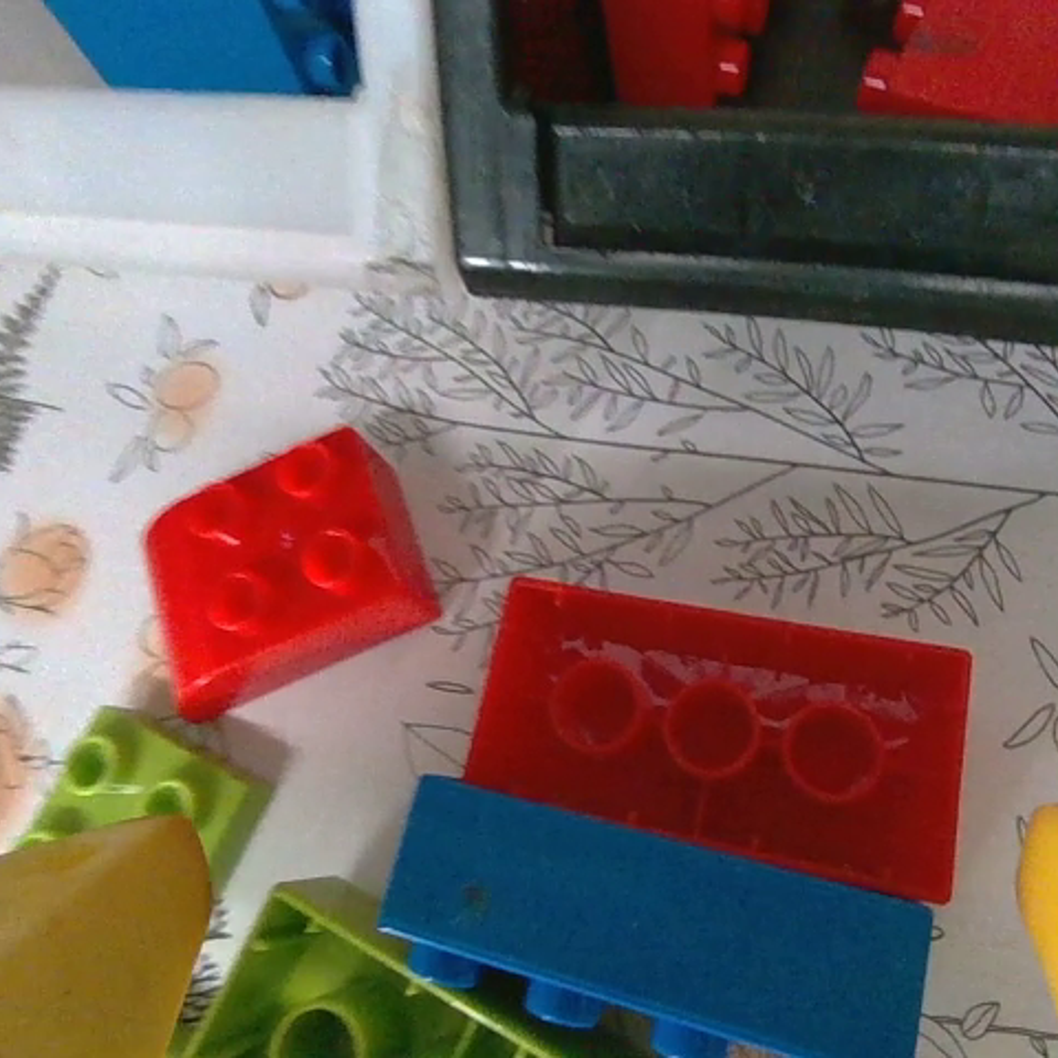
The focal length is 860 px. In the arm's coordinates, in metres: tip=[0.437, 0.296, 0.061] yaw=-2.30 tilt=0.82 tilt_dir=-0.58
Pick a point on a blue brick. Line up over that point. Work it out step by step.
Blue brick: at (721, 946)
Spot straight below the gripper: (627, 856)
Gap right in the image ~ 0.011 m
Gap up in the image ~ -0.011 m
Image right, in the arm's axes = (cos(yaw), sin(yaw)) = (cos(-2.30), sin(-2.30)) = (-0.666, -0.746)
Image up, in the arm's axes = (-sin(yaw), cos(yaw)) = (0.746, -0.666)
Move = gap right * image right + gap up * image up = 0.011 * (-0.666, -0.746) + (-0.011) * (0.746, -0.666) = (-0.016, -0.001) m
New position = tip + move = (0.437, 0.296) + (-0.016, -0.001) = (0.421, 0.295) m
Length of the move = sqrt((-0.016)**2 + (-0.001)**2) = 0.016 m
Lined up before the move (within 0.02 m)? 0.016 < 0.02, so yes
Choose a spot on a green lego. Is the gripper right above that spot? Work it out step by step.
Green lego: at (320, 986)
Spot straight below the gripper: (627, 856)
Gap right in the image ~ -0.049 m
Gap up in the image ~ -0.017 m
Image right, in the arm's axes = (cos(yaw), sin(yaw)) = (cos(-2.30), sin(-2.30)) = (-0.666, -0.746)
Image up, in the arm's axes = (-sin(yaw), cos(yaw)) = (0.746, -0.666)
Move = gap right * image right + gap up * image up = -0.049 * (-0.666, -0.746) + (-0.017) * (0.746, -0.666) = (0.020, 0.048) m
New position = tip + move = (0.437, 0.296) + (0.020, 0.048) = (0.457, 0.344) m
Length of the move = sqrt(0.020**2 + 0.048**2) = 0.052 m
Lined up (within 0.02 m)? 0.052 >= 0.02, so no
